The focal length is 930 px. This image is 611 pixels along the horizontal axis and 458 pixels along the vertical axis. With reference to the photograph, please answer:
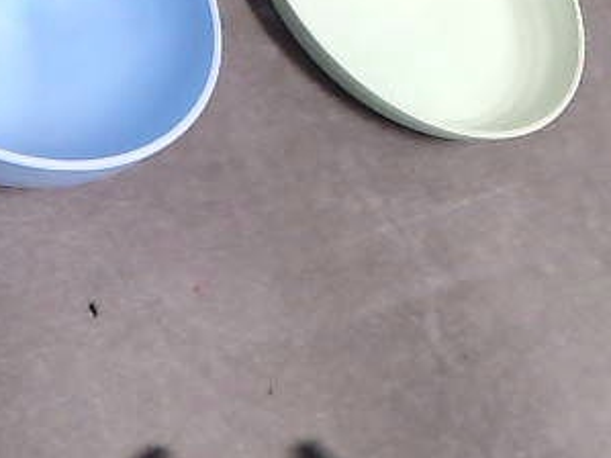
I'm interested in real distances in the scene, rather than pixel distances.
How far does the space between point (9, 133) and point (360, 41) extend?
19.0cm

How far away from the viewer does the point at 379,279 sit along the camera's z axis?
0.403 m

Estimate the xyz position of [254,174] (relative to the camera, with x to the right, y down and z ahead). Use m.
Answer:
(-0.022, -0.023, 0.390)

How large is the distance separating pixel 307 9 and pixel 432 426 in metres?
0.199

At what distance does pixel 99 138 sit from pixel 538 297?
22.9 cm

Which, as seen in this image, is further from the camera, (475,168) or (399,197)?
(475,168)

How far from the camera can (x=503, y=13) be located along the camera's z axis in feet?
1.694

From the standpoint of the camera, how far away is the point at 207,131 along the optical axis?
0.387 meters

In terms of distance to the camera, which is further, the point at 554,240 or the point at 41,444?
the point at 554,240

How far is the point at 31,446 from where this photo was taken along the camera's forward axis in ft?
0.971

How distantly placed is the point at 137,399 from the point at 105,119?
102 millimetres

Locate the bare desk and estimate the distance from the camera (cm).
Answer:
(240, 289), 36.3 cm

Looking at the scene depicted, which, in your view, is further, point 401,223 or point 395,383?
point 401,223

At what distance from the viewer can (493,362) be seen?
16.38 inches

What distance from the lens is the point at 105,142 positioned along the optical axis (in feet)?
1.060

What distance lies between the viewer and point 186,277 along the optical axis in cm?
35.3

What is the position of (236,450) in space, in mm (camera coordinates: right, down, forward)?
(-25, 80, 333)

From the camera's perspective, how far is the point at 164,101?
1.085 feet
